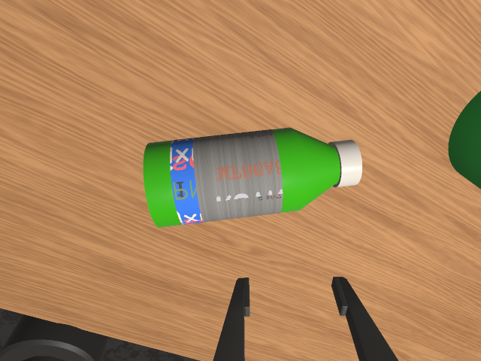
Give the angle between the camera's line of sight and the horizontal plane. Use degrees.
61 degrees
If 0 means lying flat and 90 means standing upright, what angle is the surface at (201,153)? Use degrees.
62 degrees
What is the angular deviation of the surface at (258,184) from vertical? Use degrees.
76 degrees
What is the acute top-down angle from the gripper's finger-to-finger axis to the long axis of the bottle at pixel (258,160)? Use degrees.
4 degrees
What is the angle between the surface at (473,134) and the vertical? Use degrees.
3 degrees
